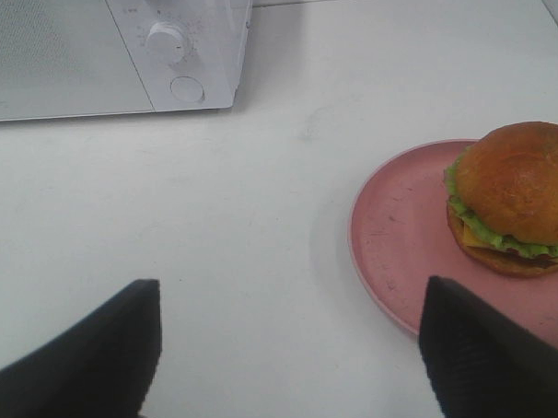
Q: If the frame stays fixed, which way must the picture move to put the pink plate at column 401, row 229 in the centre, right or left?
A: left
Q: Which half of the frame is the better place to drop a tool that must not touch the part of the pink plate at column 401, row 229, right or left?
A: left
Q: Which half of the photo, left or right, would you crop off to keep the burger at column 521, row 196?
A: left
